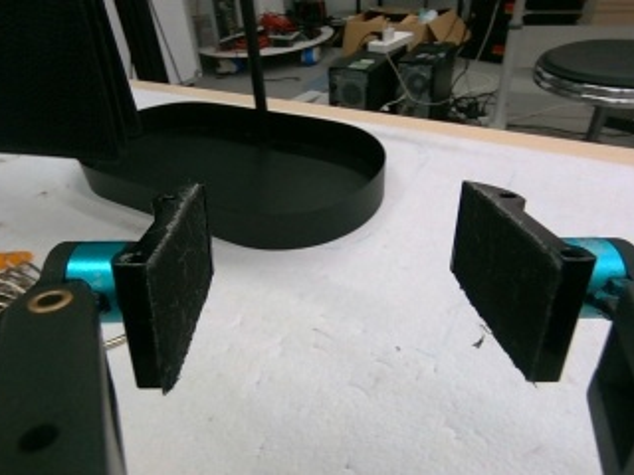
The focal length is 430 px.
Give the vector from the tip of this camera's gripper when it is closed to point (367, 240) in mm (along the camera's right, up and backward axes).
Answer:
(30, 4, -185)

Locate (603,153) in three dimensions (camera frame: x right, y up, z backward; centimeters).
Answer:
(25.7, 7.6, -39.5)

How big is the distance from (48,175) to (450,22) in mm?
2533

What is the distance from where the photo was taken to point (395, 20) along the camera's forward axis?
99.73 inches

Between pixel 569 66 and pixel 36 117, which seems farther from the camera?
pixel 569 66

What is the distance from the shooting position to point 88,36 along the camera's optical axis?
7.68 inches

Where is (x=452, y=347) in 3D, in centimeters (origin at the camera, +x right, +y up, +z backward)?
(6.9, -5.6, -22.3)

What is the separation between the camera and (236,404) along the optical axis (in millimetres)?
204

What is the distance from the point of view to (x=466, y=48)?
8.690 ft

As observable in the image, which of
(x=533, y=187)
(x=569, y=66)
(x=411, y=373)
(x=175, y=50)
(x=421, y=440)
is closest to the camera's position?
(x=421, y=440)

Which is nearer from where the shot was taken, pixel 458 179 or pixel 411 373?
pixel 411 373

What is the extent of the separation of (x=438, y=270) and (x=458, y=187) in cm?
10.3

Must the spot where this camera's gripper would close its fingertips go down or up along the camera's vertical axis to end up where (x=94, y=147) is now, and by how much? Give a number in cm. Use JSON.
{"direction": "up", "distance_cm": 5.3}

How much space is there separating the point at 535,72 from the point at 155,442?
1.06 metres

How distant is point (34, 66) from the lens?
0.21 meters

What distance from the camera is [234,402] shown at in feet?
0.67

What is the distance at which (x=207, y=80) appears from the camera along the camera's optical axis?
109.86 inches

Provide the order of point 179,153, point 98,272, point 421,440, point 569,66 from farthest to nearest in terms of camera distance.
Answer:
point 569,66 → point 179,153 → point 421,440 → point 98,272

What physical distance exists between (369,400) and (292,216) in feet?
0.41

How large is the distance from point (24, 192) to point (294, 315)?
30.8 cm

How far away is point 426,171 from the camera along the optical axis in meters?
0.37

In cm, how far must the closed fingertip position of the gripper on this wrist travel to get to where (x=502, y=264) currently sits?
4.1

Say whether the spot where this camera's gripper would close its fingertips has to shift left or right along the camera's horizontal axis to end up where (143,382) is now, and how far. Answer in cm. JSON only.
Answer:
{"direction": "left", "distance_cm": 3.5}

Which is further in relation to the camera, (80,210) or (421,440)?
(80,210)

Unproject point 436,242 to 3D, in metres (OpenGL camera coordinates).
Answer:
(0.080, -0.003, -0.292)

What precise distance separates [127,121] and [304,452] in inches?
7.25

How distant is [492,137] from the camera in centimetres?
43.9
